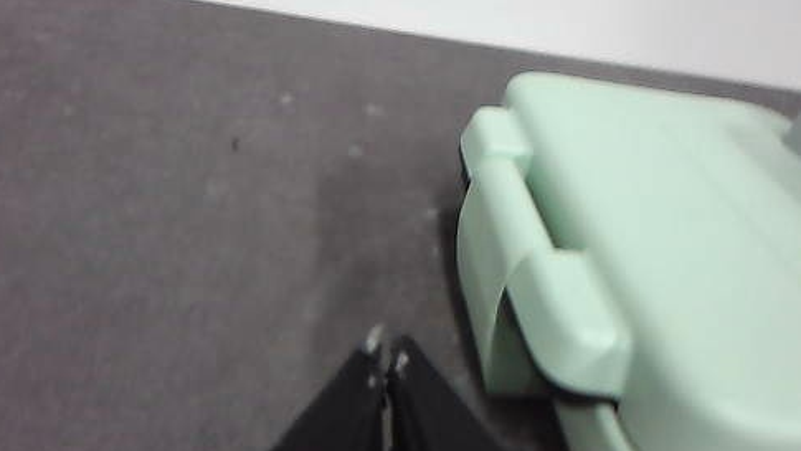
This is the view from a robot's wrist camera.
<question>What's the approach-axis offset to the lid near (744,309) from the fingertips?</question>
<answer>I'd say 4.4 inches.</answer>
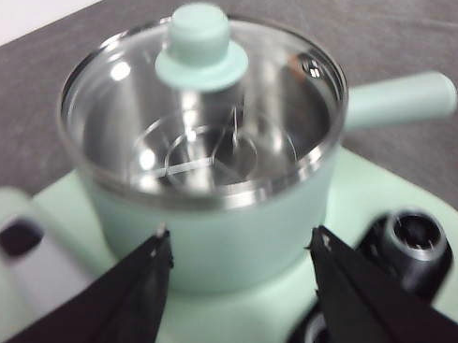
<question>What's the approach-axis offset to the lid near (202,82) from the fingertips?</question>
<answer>I'd say 4.5 inches.</answer>
